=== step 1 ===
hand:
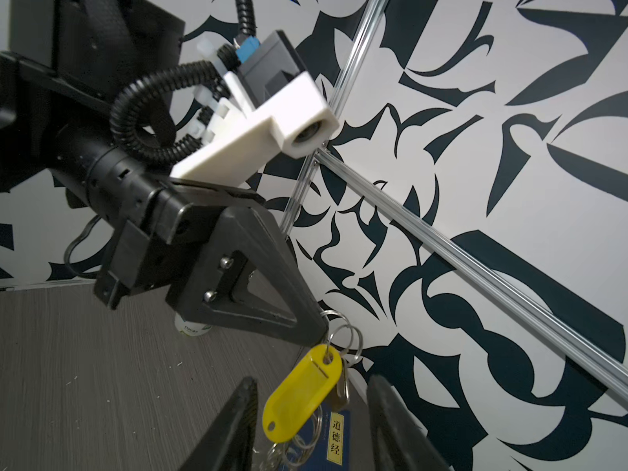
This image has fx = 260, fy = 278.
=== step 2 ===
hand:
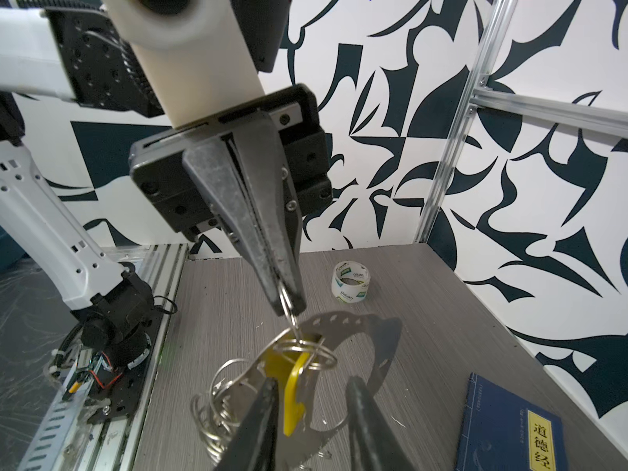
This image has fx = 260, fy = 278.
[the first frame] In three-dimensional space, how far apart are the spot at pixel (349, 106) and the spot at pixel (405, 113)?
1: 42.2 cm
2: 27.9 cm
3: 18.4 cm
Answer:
3
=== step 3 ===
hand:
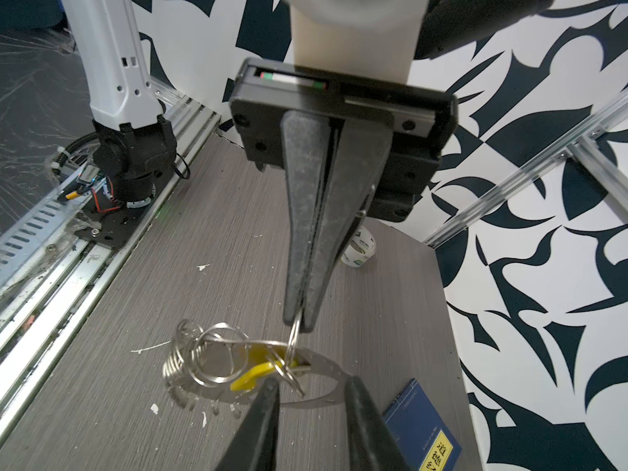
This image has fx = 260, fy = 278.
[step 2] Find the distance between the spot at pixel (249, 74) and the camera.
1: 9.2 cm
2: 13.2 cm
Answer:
2
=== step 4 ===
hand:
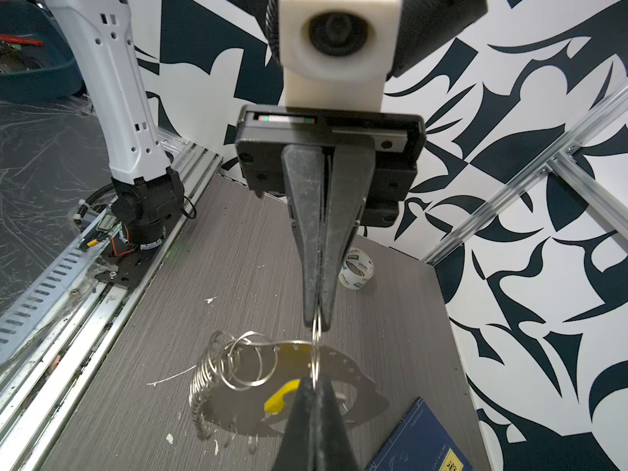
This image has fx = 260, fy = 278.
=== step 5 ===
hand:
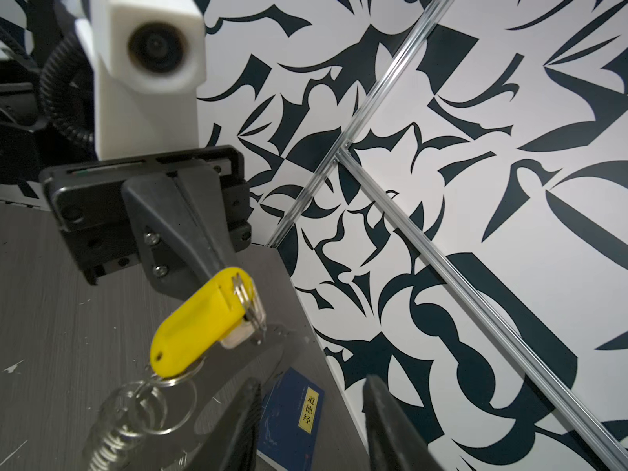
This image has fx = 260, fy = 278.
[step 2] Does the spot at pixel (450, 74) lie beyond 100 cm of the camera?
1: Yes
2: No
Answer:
2
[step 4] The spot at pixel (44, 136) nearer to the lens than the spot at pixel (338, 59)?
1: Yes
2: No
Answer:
2
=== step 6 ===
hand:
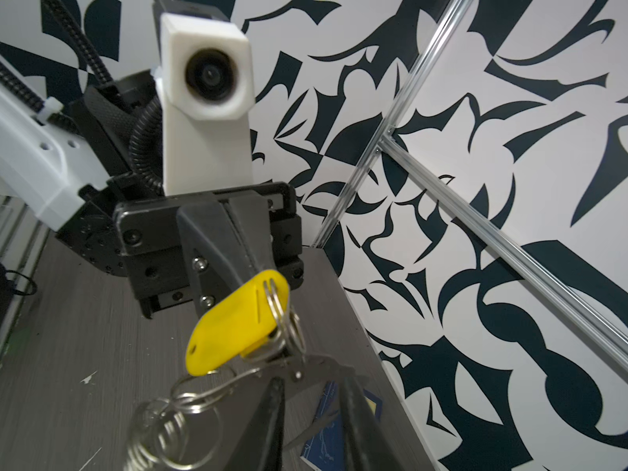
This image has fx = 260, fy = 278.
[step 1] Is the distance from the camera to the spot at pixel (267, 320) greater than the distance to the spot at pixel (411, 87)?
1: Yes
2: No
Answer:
2
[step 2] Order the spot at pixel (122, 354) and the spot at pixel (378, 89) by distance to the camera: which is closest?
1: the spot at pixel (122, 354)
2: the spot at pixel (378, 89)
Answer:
1
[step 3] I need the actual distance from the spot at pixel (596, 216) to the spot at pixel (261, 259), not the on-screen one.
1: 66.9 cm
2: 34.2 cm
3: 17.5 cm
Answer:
1
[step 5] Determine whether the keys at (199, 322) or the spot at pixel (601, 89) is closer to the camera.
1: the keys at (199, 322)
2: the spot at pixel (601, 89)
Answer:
1
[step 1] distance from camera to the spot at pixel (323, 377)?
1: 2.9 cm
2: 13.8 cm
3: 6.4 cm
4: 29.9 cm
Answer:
2
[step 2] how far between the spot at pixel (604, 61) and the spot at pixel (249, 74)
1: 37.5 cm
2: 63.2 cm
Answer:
2
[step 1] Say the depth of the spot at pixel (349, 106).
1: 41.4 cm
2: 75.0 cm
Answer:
2
